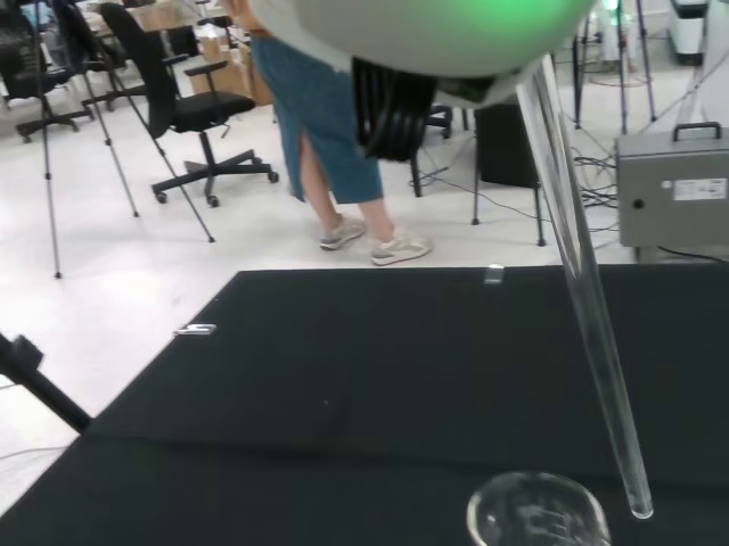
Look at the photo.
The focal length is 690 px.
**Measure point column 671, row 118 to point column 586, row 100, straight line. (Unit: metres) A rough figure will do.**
0.7 meters

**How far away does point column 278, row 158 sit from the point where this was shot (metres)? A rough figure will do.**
4.0 meters

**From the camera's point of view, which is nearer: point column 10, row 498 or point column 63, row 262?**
Point column 10, row 498

